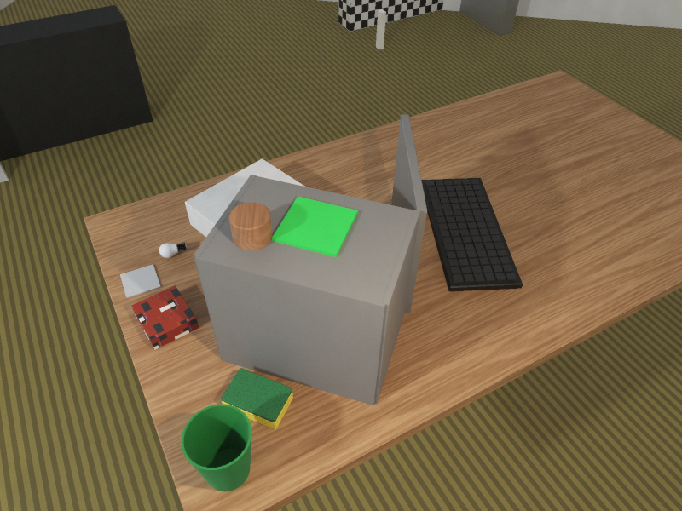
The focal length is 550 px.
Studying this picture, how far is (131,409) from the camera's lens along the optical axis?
1.678 meters

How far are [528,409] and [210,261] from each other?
1.338 meters

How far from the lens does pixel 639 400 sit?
1.717 metres

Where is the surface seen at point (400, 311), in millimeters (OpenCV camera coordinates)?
(89, 84, 822)

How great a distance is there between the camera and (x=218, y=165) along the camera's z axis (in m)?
2.531

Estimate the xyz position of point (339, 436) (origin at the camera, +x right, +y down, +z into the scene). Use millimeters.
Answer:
(-2, 257, 773)

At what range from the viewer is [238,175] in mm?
1085

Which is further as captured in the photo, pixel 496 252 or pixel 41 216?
pixel 41 216

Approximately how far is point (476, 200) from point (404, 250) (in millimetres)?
467

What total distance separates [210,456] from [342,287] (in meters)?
0.305

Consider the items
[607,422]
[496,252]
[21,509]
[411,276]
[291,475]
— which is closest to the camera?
[291,475]

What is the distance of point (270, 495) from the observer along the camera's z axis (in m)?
0.716

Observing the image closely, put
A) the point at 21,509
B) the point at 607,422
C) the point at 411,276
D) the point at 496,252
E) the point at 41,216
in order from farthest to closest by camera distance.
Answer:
1. the point at 41,216
2. the point at 607,422
3. the point at 21,509
4. the point at 496,252
5. the point at 411,276

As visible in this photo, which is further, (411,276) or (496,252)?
(496,252)

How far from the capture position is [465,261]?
98.8 centimetres

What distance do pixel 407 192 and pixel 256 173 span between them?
36.7 centimetres

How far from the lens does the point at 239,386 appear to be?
79.5 cm

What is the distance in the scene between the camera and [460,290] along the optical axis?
3.145ft

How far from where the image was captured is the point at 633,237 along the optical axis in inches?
41.80

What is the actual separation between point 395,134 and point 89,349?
1.259 meters

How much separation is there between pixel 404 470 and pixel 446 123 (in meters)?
0.964

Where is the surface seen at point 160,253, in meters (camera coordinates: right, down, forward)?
(-0.328, -0.004, 0.995)

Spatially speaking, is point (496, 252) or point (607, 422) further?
point (607, 422)
